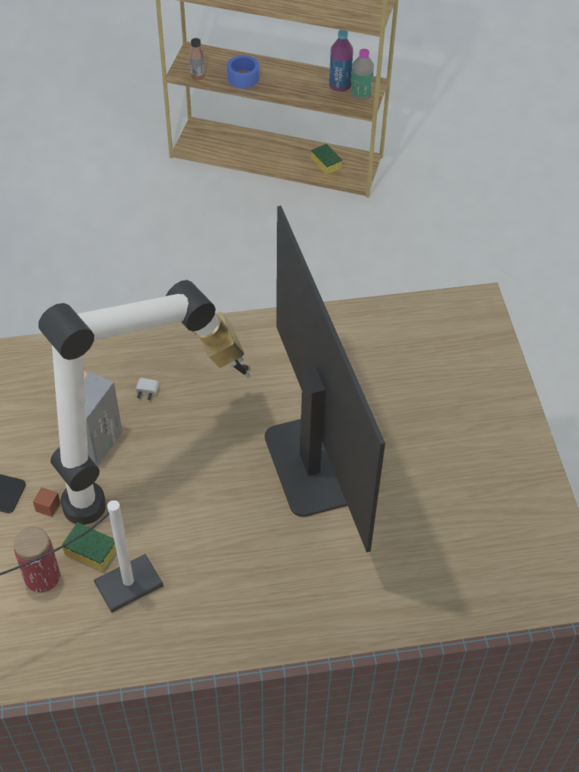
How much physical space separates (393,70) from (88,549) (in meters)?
2.634

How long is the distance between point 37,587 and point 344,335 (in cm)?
85.1

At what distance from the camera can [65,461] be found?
2.150 metres

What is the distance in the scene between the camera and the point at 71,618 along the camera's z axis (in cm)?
216.4

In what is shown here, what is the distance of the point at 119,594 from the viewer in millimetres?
2178

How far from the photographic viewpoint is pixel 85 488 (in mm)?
2201

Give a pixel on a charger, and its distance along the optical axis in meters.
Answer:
(147,387), 2.458 meters

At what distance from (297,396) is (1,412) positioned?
1.995 feet

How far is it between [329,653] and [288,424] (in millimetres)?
500

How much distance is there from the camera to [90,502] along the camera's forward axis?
7.421 feet

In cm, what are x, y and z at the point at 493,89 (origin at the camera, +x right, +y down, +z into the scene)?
(72.3, -105.2, 423.3)

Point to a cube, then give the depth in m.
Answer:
(46, 501), 2.272 m

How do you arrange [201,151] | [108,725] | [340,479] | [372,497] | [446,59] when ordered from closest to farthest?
[108,725] < [372,497] < [340,479] < [201,151] < [446,59]

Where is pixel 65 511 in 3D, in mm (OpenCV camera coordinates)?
(-424, 238, 2264)

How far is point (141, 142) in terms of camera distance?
4.037 m

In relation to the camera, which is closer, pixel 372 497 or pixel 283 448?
pixel 372 497

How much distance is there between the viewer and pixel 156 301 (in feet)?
6.717

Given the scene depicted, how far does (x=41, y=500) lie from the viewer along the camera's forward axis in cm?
227.4

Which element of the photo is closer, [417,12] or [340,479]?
[340,479]
